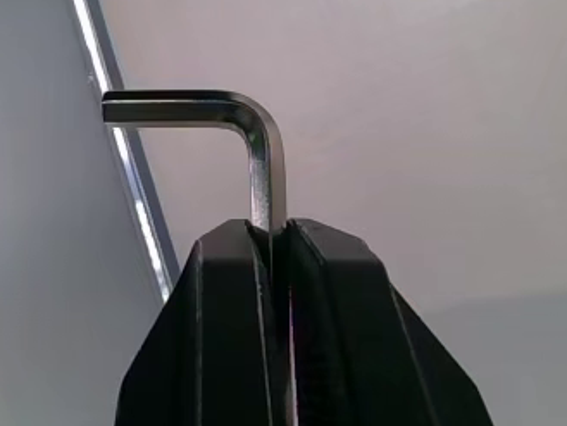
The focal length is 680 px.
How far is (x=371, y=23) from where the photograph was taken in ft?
2.40

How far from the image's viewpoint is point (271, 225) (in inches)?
3.74

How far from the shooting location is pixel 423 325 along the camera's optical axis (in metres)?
0.08

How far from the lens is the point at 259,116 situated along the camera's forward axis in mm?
105

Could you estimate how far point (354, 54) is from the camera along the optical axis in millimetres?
744

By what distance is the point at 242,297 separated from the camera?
0.08m

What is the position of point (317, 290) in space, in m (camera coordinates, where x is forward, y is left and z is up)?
(0.077, -0.004, -0.009)

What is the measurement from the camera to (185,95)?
0.11m

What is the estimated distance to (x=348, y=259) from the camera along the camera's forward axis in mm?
82

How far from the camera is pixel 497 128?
706mm
